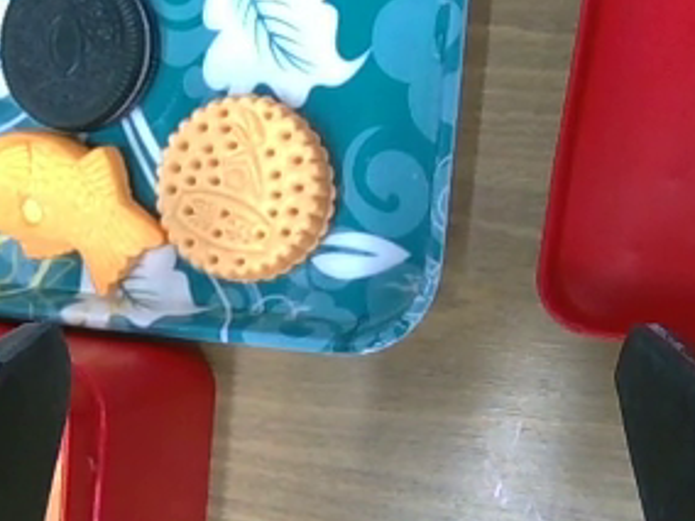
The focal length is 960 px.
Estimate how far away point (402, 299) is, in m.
0.243
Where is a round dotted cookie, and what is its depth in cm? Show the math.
Location: (245, 182)
Endpoints: (247, 96), (247, 280)
Apparent size = 280 − 96 = 184 px
Actual size ≈ 4.6 cm
Distance from the camera = focal length × actual size ÷ apparent size = 960 × 4.6 ÷ 184 = 24.0 cm
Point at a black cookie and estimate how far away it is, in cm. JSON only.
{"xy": [77, 37], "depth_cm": 25.5}
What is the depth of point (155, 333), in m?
0.257
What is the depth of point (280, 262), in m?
0.244
